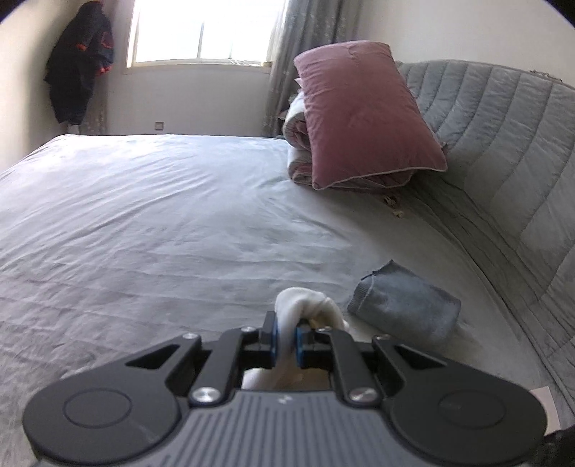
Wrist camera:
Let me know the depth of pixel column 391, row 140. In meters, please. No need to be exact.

about 0.62 meters

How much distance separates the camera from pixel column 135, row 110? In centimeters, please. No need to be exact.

about 188 centimeters

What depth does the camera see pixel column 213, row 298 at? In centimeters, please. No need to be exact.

about 42 centimeters

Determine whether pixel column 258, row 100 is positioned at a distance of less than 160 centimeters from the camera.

no

